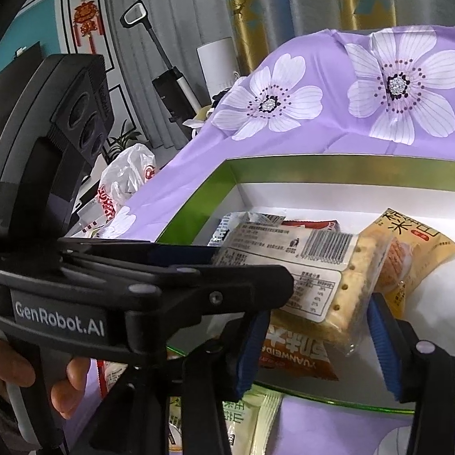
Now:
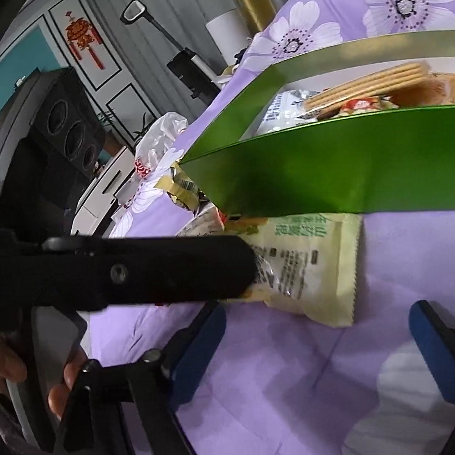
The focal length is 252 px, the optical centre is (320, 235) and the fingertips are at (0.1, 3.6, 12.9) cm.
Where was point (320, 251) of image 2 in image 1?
[236, 435]
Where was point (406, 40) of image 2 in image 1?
[380, 166]
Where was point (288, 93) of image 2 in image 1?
[239, 209]
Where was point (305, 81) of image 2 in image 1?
[262, 187]
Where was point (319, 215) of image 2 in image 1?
[240, 400]
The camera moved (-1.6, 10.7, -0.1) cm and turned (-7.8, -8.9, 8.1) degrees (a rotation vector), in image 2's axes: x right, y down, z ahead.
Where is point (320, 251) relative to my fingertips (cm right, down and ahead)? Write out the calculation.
Same point in image 1: (236, 435)
Lens distortion: too large to triangulate
Depth by eye ~ 13.9 cm
Right of the camera = (x - centre x) * depth / focal length = (320 - 320) * 13.9 / 252 = 0.0 cm
Down from the camera = (y - centre y) * depth / focal length = (251 - 235) * 13.9 / 252 = 0.9 cm
Offset = (right, down, depth) - fingertips = (0.0, 0.9, 13.9) - (0.1, 3.6, 12.9) = (-0.1, -2.7, 1.0) cm
Is that point where the fingertips would close? no
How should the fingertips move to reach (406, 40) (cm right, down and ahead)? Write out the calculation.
Same point in image 1: (380, 166)
Lens distortion: too large to triangulate
Depth by eye ~ 19.7 cm
Right of the camera ~ 9.1 cm
Down from the camera ~ -20.8 cm
Offset = (right, down, depth) - fingertips = (9.1, -20.8, 19.7) - (0.1, 3.6, 12.9) = (9.0, -24.4, 6.8) cm
Is that point where the fingertips would close? no
